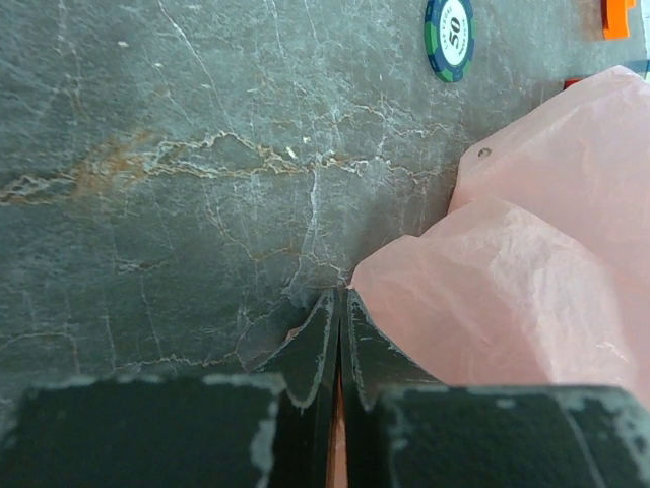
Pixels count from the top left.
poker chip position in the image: [447, 35]
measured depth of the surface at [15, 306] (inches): 3
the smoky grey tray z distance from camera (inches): Not in frame.
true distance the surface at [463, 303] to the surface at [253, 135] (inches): 3
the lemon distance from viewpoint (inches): Not in frame.
